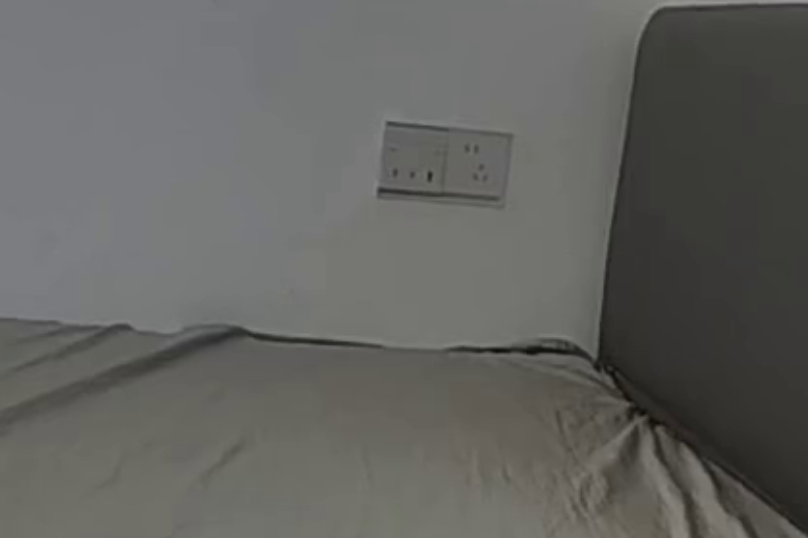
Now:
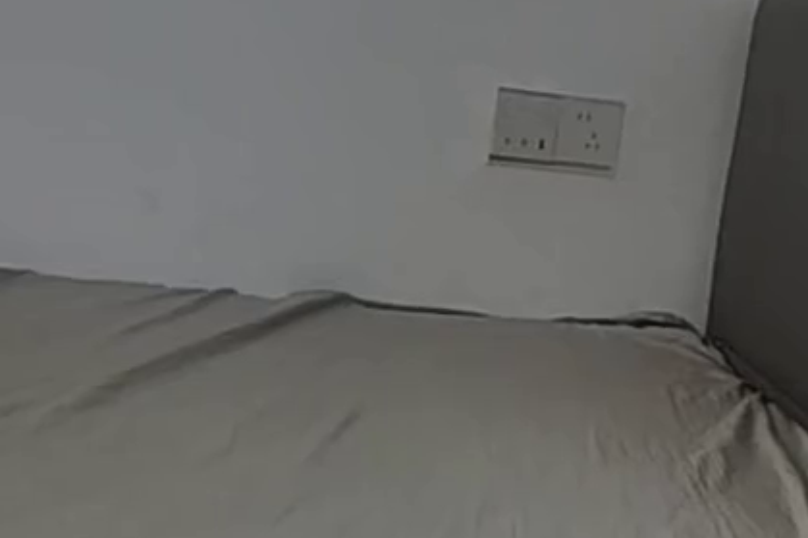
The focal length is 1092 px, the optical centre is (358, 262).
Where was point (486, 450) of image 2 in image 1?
[369, 476]
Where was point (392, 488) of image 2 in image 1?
[272, 515]
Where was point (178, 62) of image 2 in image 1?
[70, 102]
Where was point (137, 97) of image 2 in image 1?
[31, 137]
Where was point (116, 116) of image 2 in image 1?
[11, 156]
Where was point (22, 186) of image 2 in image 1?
out of view
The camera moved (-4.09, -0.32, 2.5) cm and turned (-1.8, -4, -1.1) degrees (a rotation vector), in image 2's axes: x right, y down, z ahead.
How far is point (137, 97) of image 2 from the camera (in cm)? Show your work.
In image 1: (31, 137)
Lens distortion: too large to triangulate
Estimated depth ~ 136.6 cm
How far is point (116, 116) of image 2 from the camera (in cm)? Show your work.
In image 1: (11, 156)
Lens distortion: too large to triangulate
Estimated depth ~ 136.8 cm
